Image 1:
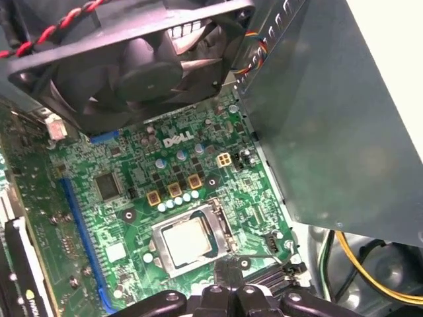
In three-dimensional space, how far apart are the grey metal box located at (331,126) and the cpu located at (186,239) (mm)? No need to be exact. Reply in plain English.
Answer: The cpu located at (186,239) lies at a distance from the grey metal box located at (331,126) of about 140 millimeters.
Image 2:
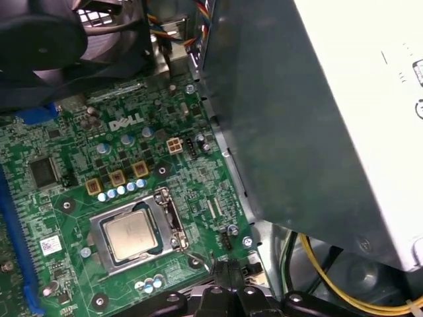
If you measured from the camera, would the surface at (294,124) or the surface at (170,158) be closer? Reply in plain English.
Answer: Between the surface at (294,124) and the surface at (170,158), the one that comes first in depth is the surface at (294,124).
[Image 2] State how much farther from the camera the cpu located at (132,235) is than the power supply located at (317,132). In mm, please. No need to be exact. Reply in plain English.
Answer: Taking the power supply located at (317,132) as the reference, the cpu located at (132,235) is farther away by 104 millimeters.
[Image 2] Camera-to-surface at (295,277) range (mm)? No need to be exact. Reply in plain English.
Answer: The z-distance from the camera to the surface at (295,277) is 219 millimeters.
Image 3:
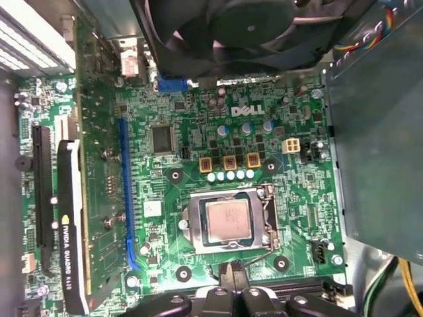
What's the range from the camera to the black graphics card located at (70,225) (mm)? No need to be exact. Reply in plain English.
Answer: The camera is separated from the black graphics card located at (70,225) by 130 millimeters.
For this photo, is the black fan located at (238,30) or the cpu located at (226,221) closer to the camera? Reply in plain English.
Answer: Looking at the black fan located at (238,30) and the cpu located at (226,221), what sits nearer the lens is the black fan.
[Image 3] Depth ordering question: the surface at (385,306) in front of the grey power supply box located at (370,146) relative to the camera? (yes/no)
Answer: No
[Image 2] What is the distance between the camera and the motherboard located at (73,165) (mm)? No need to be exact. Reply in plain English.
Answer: The distance from the camera to the motherboard located at (73,165) is 199 millimeters.
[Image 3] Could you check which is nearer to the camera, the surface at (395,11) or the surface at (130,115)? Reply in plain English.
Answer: Of the surface at (395,11) and the surface at (130,115), the camera is closer to the surface at (395,11).
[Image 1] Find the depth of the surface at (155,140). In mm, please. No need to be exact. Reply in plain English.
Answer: Judging by eye, the surface at (155,140) is 227 millimeters from the camera.
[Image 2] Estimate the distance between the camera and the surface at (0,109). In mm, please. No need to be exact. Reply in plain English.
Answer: From the lens, the surface at (0,109) is about 140 millimeters away.
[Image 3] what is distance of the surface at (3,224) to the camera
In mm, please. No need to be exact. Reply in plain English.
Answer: The camera's distance to the surface at (3,224) comes out to 190 millimeters.
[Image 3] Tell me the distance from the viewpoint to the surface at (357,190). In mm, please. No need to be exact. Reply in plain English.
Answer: The surface at (357,190) appears at a camera distance of 194 millimeters.
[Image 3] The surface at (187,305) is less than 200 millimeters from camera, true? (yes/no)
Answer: Yes
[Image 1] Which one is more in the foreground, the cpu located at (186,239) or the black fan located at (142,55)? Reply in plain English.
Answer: Between the cpu located at (186,239) and the black fan located at (142,55), the lens is nearest to the black fan.
